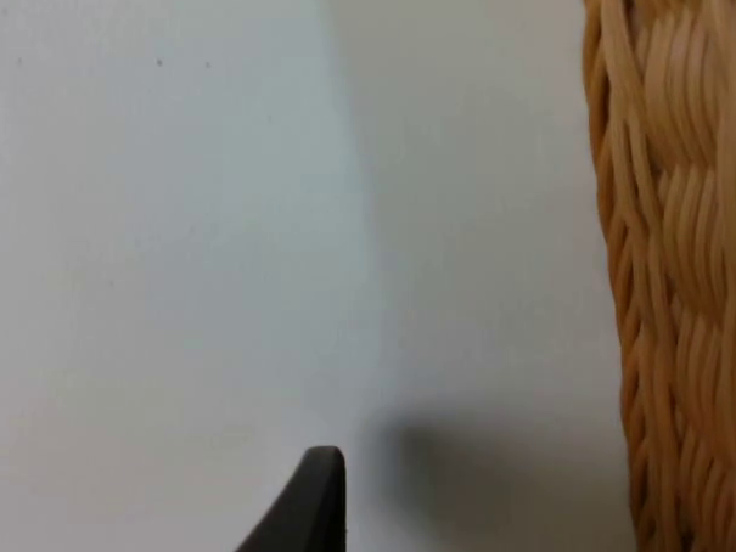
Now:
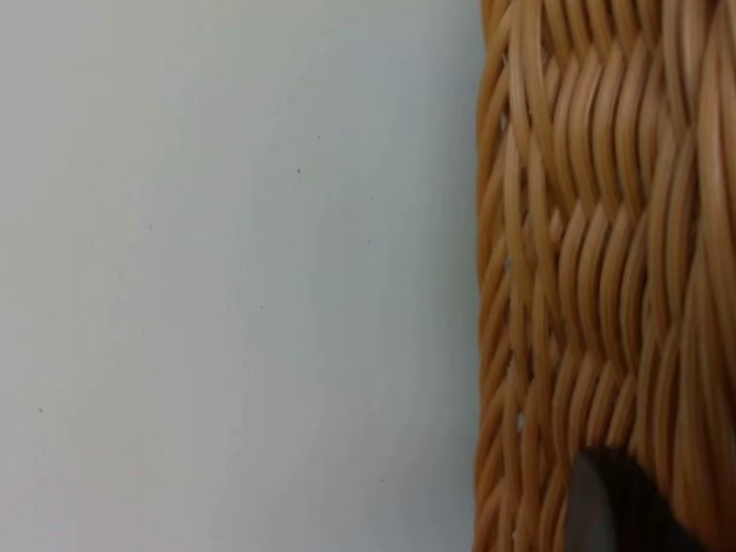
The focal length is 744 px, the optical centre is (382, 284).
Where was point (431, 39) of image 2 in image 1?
out of view
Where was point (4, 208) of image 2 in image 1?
out of view
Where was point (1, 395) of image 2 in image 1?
out of view
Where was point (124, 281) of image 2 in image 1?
out of view
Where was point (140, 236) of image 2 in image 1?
out of view
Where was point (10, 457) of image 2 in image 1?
out of view
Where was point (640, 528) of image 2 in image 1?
on the gripper
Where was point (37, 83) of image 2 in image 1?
out of view
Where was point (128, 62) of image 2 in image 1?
out of view
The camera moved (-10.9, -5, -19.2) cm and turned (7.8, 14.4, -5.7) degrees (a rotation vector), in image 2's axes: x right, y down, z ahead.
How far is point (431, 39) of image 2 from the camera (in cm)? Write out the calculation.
Match in image 1: out of view, so can't triangulate
Depth ≈ 27.8 cm
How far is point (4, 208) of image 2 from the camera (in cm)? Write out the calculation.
Match in image 1: out of view, so can't triangulate
Depth ≈ 20.0 cm
